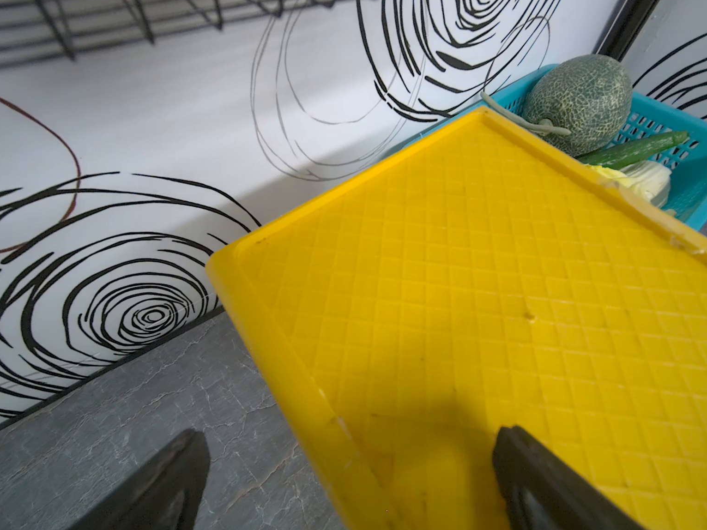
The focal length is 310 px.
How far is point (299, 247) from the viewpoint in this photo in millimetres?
137

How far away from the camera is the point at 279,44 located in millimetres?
251

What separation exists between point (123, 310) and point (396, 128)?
0.365 m

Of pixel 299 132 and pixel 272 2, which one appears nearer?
pixel 272 2

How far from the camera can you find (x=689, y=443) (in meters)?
0.099

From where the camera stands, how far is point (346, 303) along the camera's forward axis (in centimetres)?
12.3

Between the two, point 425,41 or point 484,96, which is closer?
point 425,41

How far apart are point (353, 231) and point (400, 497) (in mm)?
94

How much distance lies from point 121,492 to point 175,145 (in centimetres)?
25.4

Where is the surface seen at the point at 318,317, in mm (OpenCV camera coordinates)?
(-14, 19, 119)

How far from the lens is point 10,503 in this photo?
0.266 meters

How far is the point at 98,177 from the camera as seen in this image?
23.8 cm

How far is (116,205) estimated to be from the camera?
0.258 m

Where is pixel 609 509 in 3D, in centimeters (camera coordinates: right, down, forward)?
(5.1, 4.5, 6.2)

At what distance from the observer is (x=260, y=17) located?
0.232 m

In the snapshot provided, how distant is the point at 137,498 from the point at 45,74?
0.245 meters

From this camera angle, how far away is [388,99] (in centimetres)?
34.9

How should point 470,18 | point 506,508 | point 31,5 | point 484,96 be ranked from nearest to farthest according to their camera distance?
1. point 506,508
2. point 31,5
3. point 470,18
4. point 484,96

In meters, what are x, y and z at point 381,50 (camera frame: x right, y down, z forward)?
(0.027, -0.198, 0.307)

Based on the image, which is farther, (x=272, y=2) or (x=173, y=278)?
(x=173, y=278)

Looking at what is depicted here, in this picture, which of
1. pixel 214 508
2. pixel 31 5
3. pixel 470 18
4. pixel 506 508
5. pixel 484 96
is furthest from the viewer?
pixel 484 96

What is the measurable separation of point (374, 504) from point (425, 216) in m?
0.108

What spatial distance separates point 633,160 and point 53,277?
0.631 meters
